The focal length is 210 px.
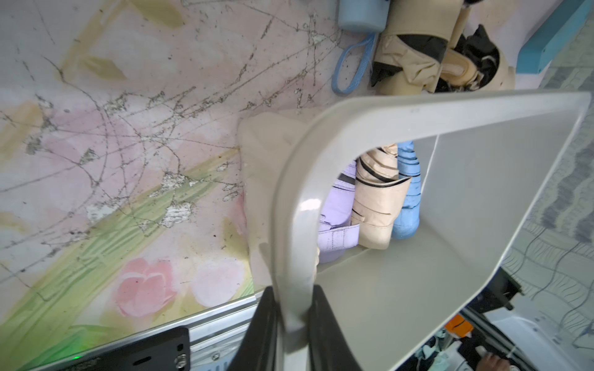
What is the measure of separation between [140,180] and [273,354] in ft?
0.522

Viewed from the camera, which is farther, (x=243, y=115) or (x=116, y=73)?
(x=243, y=115)

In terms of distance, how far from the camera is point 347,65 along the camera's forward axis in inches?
8.60

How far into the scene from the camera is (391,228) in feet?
0.865

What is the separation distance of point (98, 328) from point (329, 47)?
1.085 ft

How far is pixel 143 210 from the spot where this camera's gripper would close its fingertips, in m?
0.152

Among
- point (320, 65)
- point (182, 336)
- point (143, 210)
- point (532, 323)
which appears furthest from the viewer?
point (532, 323)

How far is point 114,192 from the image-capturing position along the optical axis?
0.161 metres

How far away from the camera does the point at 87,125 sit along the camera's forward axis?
14.0cm

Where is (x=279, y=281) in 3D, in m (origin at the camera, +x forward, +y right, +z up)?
(0.076, -0.005, -0.034)

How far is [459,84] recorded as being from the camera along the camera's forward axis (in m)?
0.251

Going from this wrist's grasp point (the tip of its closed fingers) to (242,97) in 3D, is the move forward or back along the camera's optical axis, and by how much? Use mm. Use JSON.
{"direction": "forward", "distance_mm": 85}

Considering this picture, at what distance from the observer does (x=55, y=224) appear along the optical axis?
0.151 metres

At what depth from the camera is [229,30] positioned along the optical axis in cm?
15.8

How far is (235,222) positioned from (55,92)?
15.8 cm

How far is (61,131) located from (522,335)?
24.76 inches

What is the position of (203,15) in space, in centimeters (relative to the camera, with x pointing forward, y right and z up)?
(14.8, -6.3, 11.0)

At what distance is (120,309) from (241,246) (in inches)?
4.76

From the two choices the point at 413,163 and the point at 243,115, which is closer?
the point at 243,115

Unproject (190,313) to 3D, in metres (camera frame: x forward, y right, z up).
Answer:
(0.239, -0.117, -0.142)

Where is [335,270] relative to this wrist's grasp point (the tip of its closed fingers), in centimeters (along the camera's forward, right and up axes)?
(16.8, 5.4, -5.6)

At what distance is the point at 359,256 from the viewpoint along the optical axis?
0.280 meters

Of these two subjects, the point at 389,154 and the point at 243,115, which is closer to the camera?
the point at 243,115

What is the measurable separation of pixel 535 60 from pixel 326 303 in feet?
1.874

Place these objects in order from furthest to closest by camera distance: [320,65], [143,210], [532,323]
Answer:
[532,323]
[320,65]
[143,210]

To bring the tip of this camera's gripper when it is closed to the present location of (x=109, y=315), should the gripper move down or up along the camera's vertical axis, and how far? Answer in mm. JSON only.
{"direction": "down", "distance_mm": 68}

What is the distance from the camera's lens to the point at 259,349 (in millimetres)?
61
